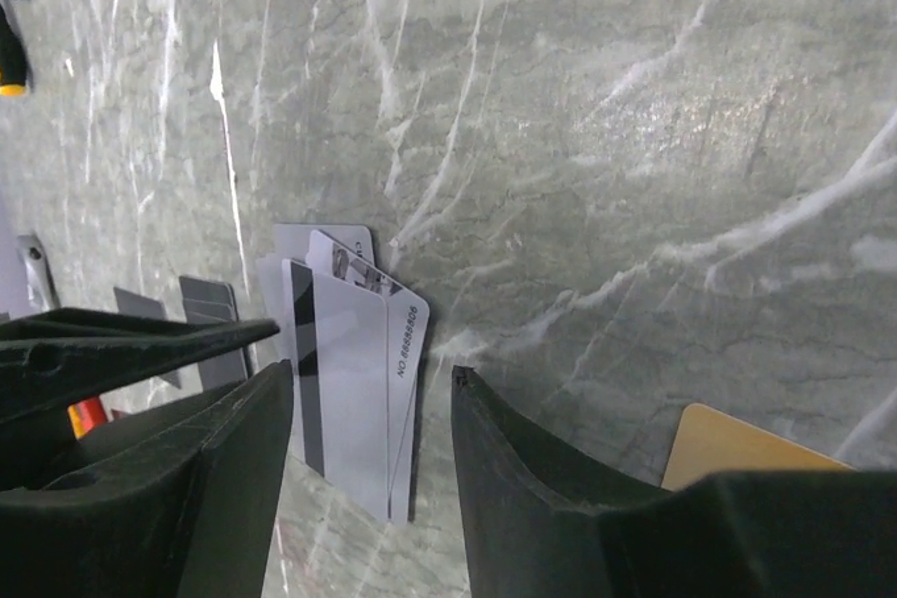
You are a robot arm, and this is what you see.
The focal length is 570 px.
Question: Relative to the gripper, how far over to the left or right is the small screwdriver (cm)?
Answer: 25.7 cm left

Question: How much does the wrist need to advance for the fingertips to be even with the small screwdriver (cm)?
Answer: 28.7 cm

